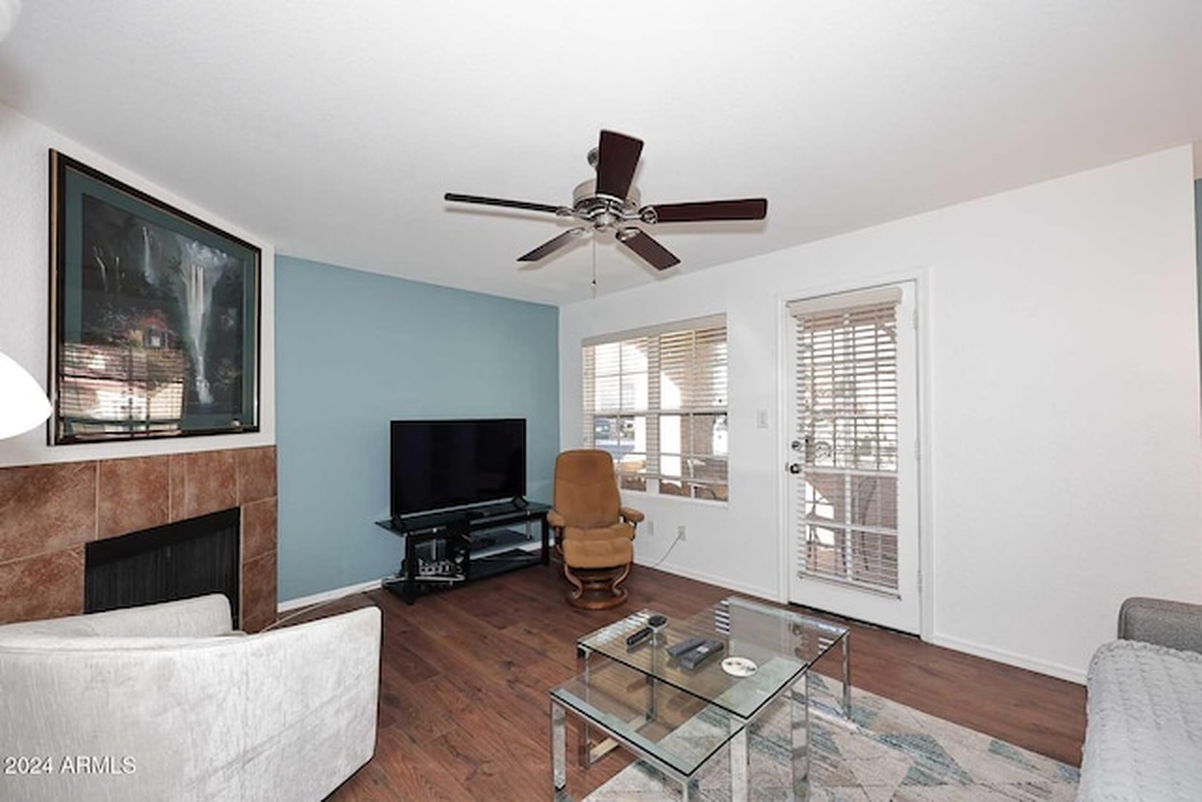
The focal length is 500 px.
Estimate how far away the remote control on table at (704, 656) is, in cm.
197.9
